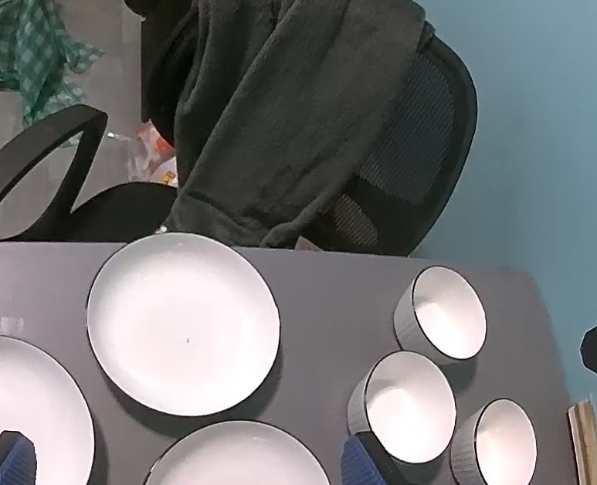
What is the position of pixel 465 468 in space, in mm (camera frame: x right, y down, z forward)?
(184, 219, 428)

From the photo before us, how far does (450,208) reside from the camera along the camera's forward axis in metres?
0.87

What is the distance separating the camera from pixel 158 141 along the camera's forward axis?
3.806 feet

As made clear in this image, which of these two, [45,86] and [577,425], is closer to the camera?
[577,425]

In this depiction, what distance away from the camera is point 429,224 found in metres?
0.59

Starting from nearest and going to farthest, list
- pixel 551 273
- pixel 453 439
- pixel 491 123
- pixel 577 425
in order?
1. pixel 453 439
2. pixel 577 425
3. pixel 551 273
4. pixel 491 123

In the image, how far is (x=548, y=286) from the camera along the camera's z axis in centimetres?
66.2

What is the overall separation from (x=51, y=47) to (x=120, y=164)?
0.46 metres

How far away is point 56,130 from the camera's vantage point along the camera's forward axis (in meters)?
0.55

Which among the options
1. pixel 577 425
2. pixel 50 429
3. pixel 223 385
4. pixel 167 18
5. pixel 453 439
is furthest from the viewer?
pixel 167 18

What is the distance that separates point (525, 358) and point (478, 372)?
0.352ft

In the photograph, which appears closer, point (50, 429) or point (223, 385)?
point (50, 429)

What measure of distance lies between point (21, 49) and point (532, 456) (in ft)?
4.87

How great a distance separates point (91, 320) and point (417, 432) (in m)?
0.33

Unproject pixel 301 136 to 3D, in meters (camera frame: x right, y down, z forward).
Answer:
(0.008, -0.140, 0.621)

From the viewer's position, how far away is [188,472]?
1.108ft

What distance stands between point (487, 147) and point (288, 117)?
0.39m

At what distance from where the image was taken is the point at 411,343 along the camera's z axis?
48.1 cm

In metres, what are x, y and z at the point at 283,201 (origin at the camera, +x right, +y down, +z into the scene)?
(-0.020, -0.059, 0.680)

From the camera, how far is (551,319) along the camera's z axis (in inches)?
25.75

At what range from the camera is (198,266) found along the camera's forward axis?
1.413ft

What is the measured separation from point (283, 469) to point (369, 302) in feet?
0.70

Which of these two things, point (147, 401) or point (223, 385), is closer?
point (147, 401)
